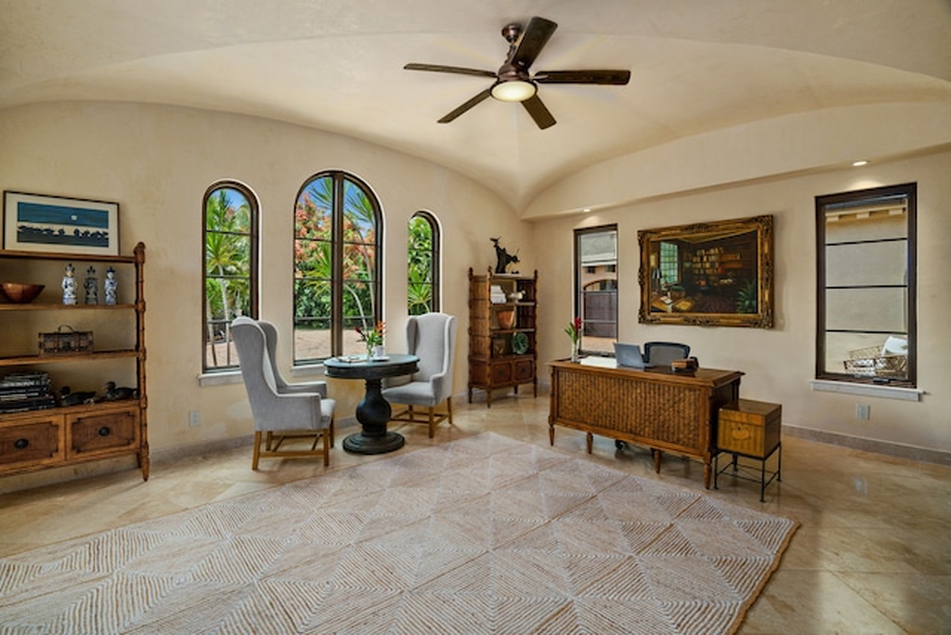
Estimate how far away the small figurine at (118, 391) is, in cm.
342.5
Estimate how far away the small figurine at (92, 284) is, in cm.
340.2
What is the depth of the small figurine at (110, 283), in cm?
344.1
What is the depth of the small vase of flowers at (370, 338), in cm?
424.6
